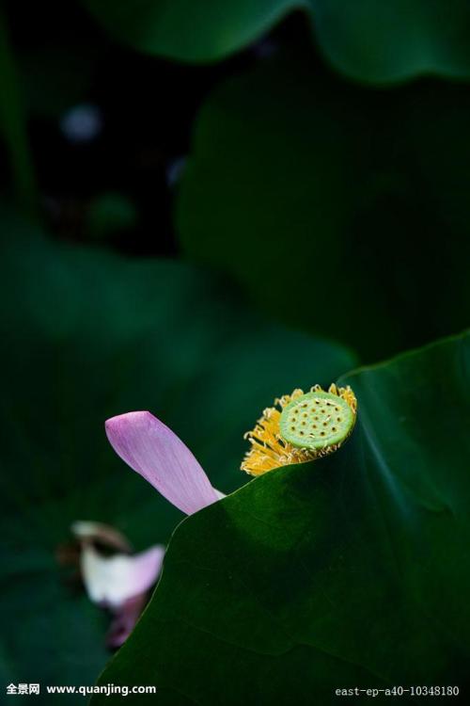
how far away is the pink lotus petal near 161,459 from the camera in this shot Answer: 55 cm.
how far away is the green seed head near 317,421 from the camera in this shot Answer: 57 cm.
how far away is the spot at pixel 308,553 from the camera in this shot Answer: 58 cm.
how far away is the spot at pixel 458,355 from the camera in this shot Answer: 67 cm.
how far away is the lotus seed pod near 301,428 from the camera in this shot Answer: 57 cm.
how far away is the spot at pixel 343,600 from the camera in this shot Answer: 58 cm.
